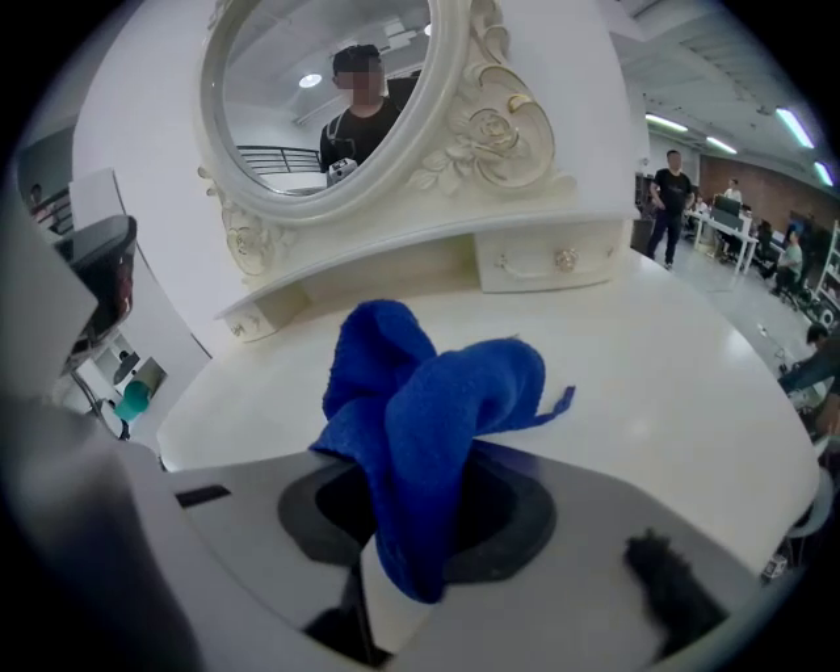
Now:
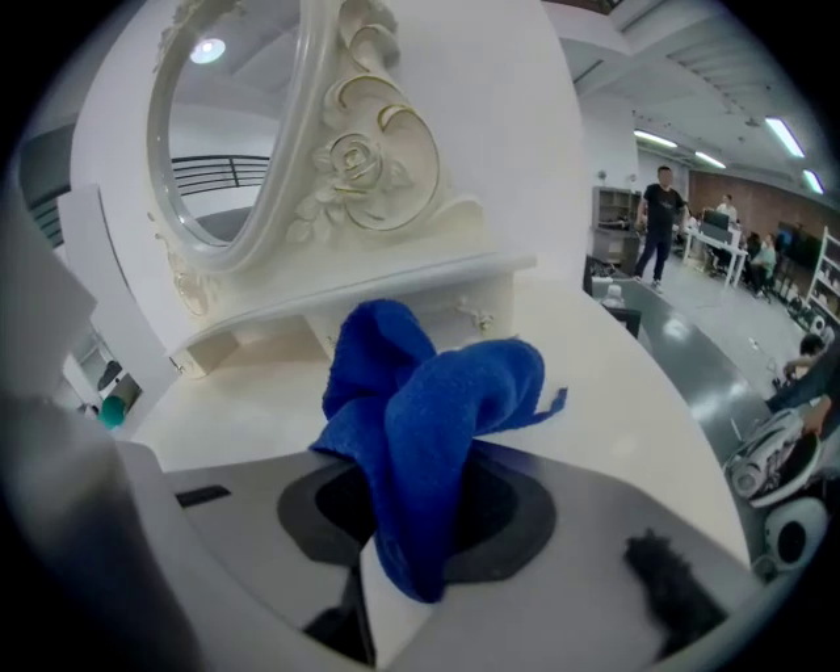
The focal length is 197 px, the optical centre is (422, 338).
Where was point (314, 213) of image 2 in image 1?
[443, 165]
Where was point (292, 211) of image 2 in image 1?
[419, 161]
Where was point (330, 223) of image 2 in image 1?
[458, 176]
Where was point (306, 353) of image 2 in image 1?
[427, 289]
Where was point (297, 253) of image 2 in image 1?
[414, 200]
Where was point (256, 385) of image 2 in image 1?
hidden
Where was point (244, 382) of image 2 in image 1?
hidden
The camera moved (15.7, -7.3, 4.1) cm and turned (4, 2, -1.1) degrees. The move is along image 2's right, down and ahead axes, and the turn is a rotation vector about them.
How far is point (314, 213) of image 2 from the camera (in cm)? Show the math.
Match in image 1: (443, 165)
Lens distortion: too large to triangulate
Depth by eye ≈ 20.2 cm
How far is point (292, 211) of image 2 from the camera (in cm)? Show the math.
Match in image 1: (419, 161)
Lens distortion: too large to triangulate
Depth by eye ≈ 19.9 cm
